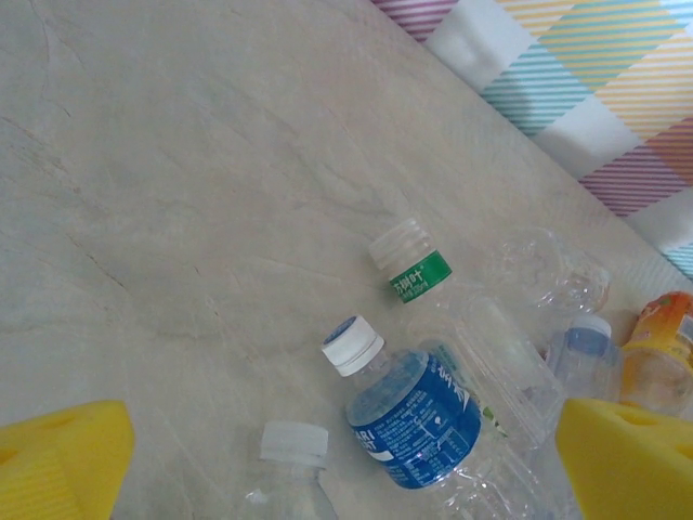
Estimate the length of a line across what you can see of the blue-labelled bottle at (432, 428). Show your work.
True span ≈ 6.1 cm
Edge pixels: (387, 470), (470, 394)
Apparent span = √((470 - 387)² + (470 - 394)²) = 113 px
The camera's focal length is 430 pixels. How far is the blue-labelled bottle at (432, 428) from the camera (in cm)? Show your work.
Depth = focal length × true span / apparent span = 430 × 6.1 / 113 = 23.2 cm
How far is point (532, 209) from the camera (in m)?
0.45
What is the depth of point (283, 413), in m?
0.24
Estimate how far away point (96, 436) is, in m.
0.08
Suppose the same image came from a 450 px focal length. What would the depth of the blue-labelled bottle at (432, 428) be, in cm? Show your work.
Depth = focal length × true span / apparent span = 450 × 6.1 / 113 = 24.3 cm
